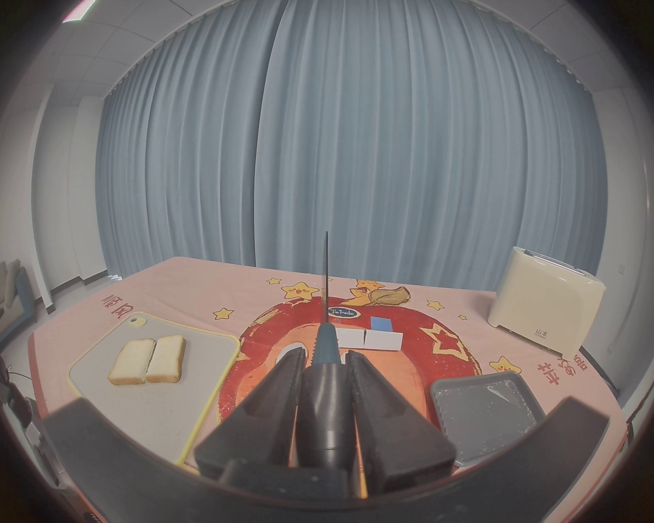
Q1. What is the distance between the camera and point (417, 160)?
A1. About 738 mm.

Q2. Work out how far point (304, 258) is from the camera's viewpoint.
A2. About 1028 mm.

Q3. Taking point (263, 370) as the reference, how far behind it is point (176, 187) in depth?
A3. About 803 mm.

Q4. What's the distance from my viewpoint to point (227, 141)?
A4. About 829 mm.

Q5. What's the z-distance of point (345, 322) from the camera?
A5. About 296 mm.

Q6. Distance between point (263, 370) and point (417, 160) please
A6. About 987 mm.

Q7. Point (442, 136) — depth?
A7. About 675 mm.

